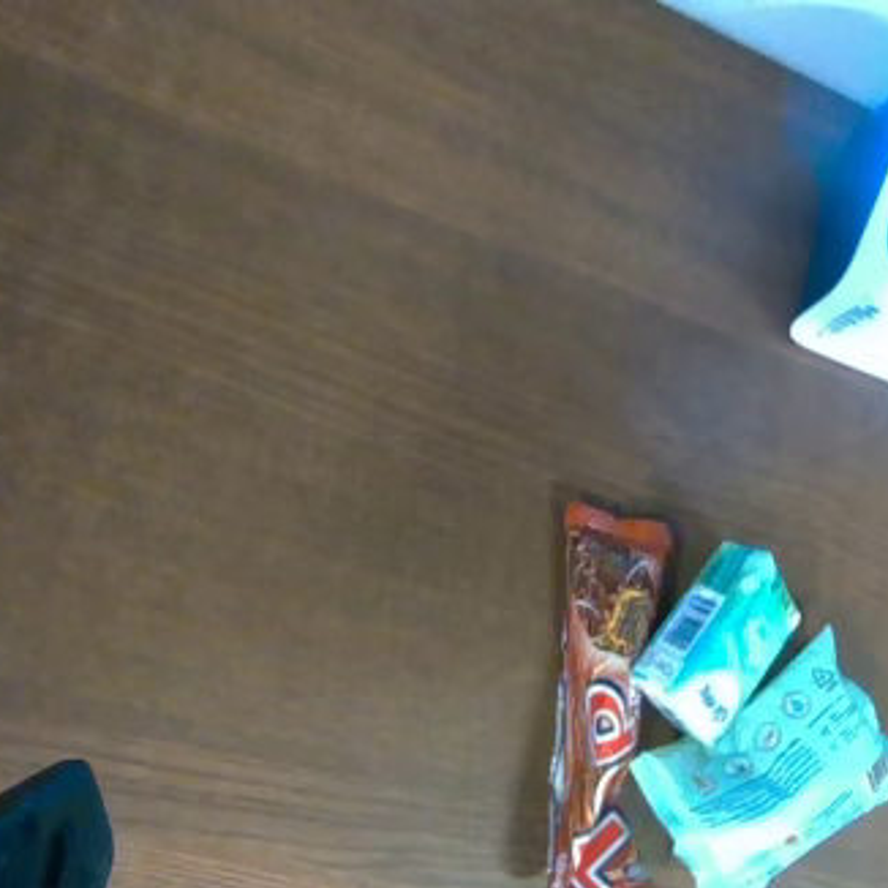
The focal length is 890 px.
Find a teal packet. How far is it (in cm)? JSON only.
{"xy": [750, 799], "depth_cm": 37.3}
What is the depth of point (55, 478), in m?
0.340
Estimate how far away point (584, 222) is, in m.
0.416
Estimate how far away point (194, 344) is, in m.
0.360
